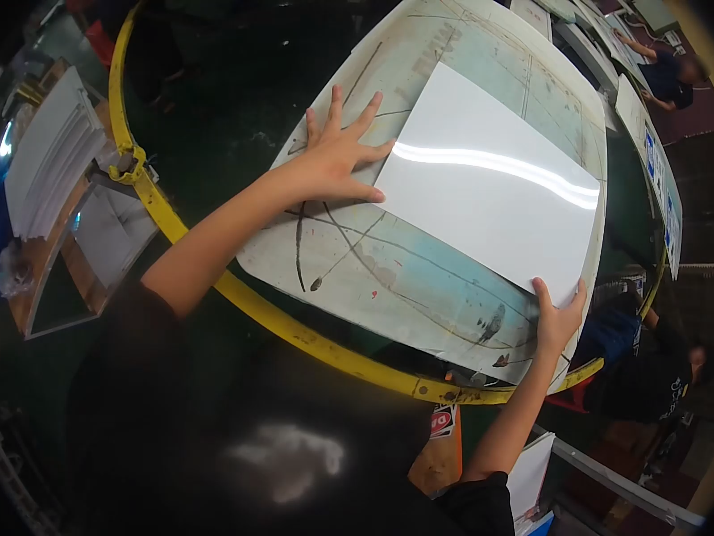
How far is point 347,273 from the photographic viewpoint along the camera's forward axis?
31.2 centimetres

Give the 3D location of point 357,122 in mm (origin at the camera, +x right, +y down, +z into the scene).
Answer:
(0, -162, 276)

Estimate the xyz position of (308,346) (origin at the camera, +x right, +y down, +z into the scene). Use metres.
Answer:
(-0.082, 0.131, 0.445)

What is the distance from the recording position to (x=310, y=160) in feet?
0.796

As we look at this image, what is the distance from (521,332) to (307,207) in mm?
355

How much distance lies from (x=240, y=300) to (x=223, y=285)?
0.040 m

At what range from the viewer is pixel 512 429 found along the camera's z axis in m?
0.288

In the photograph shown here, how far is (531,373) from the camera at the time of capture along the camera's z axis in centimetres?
31.0

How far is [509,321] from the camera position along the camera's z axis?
35.4 centimetres

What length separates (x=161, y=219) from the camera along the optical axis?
403 mm

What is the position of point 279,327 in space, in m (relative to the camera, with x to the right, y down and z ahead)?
(-0.130, 0.100, 0.439)

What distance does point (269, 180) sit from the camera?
0.746 feet

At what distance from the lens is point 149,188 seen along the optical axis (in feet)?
1.291

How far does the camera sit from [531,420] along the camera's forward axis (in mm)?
291
